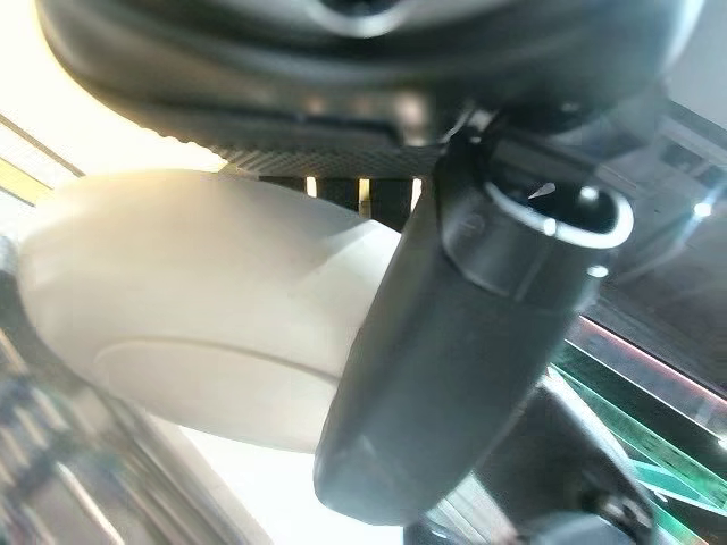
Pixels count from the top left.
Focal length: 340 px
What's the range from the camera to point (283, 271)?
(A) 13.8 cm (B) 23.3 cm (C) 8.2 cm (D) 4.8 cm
(C) 8.2 cm
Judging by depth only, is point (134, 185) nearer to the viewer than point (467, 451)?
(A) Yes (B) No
(B) No
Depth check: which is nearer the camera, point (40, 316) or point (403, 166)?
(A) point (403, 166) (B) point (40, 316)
(A) point (403, 166)
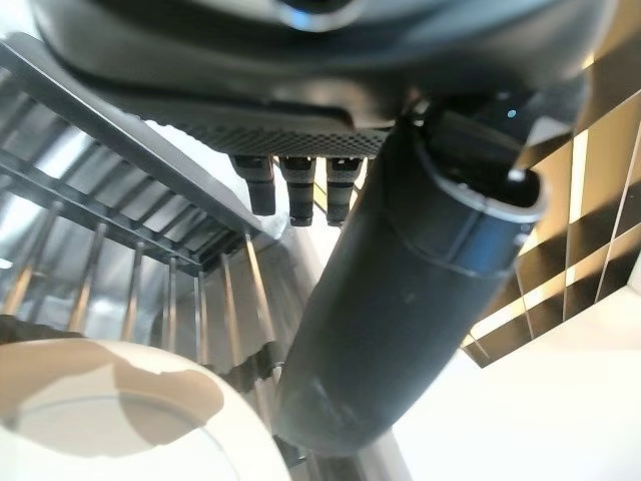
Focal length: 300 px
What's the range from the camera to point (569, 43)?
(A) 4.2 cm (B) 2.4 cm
(A) 4.2 cm
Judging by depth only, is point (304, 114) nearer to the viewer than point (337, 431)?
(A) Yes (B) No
(A) Yes
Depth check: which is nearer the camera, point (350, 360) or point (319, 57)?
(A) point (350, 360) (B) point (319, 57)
(B) point (319, 57)
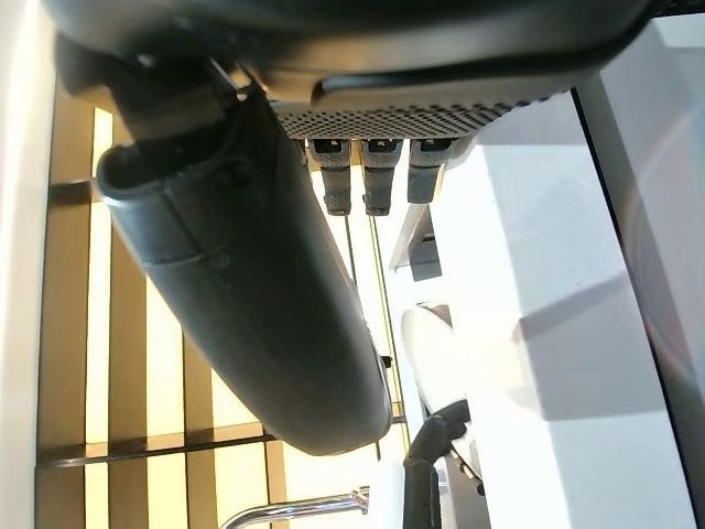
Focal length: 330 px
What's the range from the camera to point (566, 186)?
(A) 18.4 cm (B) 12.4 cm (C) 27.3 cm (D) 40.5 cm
(B) 12.4 cm
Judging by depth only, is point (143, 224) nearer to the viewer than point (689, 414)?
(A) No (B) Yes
(B) Yes
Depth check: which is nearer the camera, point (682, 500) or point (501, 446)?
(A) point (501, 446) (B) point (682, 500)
(B) point (682, 500)
